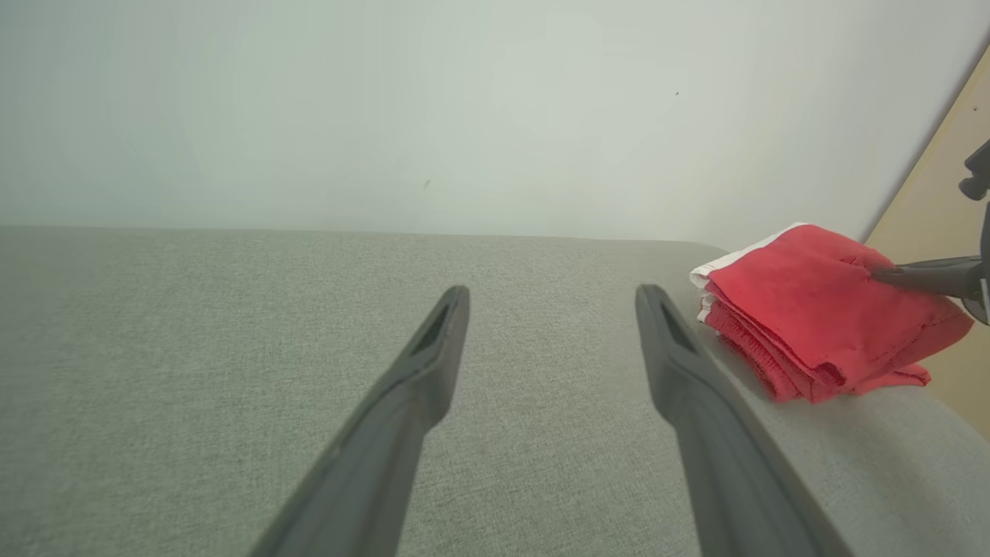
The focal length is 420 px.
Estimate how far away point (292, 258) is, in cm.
33.8
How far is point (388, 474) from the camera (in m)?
0.07
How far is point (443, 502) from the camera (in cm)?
20.1
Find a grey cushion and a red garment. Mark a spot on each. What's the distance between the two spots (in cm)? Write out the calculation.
Grey cushion: at (197, 343), depth ≈ 23.4 cm
Red garment: at (834, 332), depth ≈ 34.2 cm
Offset across the image ≈ 44.1 cm
Depth offset = 34.2 - 23.4 = 10.8 cm
Distance = √(offset across the image² + depth offset²) = √(44.1² + 10.8²) = 45.4 cm
